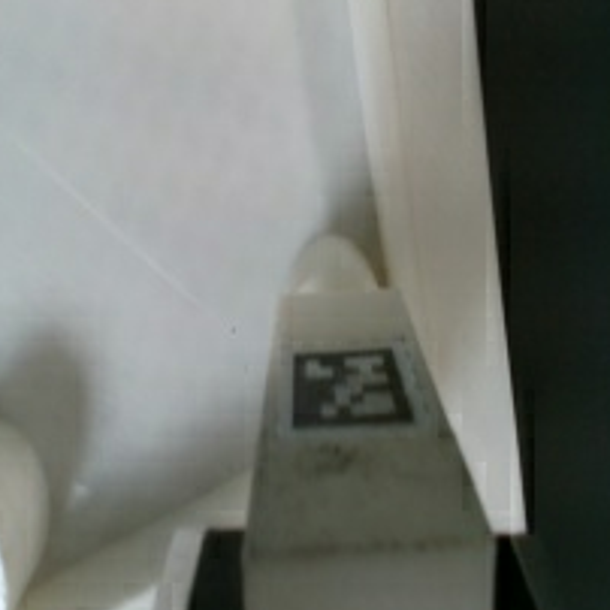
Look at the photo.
1. Depth to the spot at pixel x=496, y=481, please. Give it in millimetres. Answer in JSON.
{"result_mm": 135}
2. Distance of the spot at pixel x=149, y=388 relative to the spot at pixel x=152, y=110? Give it in millimetres. Answer in JSON.
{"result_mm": 49}
3. Give me the depth of the spot at pixel x=297, y=16. Give it in millimetres. Answer in JSON.
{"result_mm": 139}
4. Quick one: depth of the spot at pixel x=566, y=291? Give it in millimetres. Answer in JSON.
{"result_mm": 156}
5. Say the depth of the spot at pixel x=152, y=110. Give it in millimetres. Answer in JSON.
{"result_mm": 143}
6. What's the distance from my viewpoint to the spot at pixel x=493, y=110? Give it in millimetres. Answer in JSON.
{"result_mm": 147}
7. Which is the closer of the two, the spot at pixel x=149, y=388 or the spot at pixel x=442, y=158? Answer in JSON.
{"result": "spot at pixel x=442, y=158"}
